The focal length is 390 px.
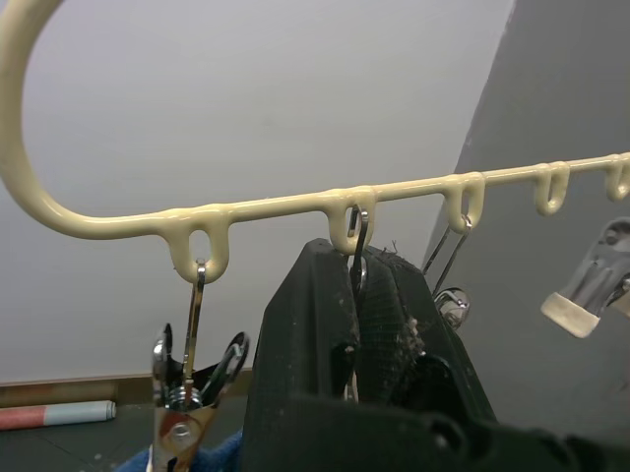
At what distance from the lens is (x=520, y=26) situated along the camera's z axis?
74.6 centimetres

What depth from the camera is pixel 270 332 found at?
7.1 centimetres

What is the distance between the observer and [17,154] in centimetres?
8.1

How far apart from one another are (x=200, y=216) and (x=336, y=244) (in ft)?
0.111

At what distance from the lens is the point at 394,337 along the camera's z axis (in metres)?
0.069

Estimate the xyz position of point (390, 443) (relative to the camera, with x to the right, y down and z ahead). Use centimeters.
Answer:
(1.0, 2.7, 5.1)

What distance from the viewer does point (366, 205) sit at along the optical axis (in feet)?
0.324

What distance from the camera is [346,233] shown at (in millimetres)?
100

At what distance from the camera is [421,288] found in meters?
0.078

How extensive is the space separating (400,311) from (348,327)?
0.011 m

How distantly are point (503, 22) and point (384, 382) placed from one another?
0.976m

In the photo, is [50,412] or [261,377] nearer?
[261,377]

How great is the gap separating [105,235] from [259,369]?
0.162 feet

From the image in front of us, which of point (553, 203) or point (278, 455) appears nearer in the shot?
point (278, 455)

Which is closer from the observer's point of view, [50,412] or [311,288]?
[311,288]

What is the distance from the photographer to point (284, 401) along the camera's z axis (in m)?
0.060

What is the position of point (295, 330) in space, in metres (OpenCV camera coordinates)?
(-0.003, 0.016, 0.066)

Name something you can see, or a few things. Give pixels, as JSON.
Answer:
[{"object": "clip", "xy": [362, 224]}]
